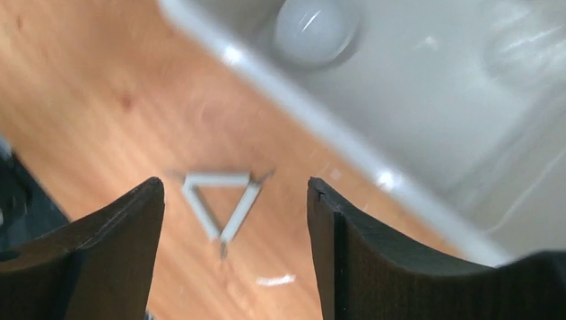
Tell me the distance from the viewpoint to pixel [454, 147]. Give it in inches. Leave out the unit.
13.1
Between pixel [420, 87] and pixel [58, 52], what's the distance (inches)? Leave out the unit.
12.8
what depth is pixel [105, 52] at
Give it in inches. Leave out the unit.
13.2
